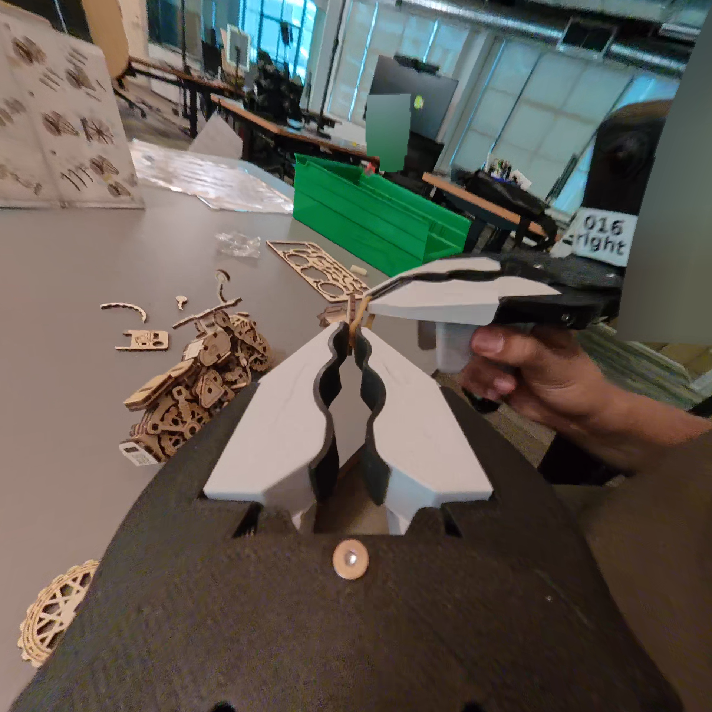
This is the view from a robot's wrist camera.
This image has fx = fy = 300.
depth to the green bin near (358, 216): 490 millimetres
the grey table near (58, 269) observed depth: 262 millimetres
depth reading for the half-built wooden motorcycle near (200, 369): 188 millimetres
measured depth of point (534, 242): 1475 millimetres
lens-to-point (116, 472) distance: 161 millimetres
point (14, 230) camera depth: 285 millimetres
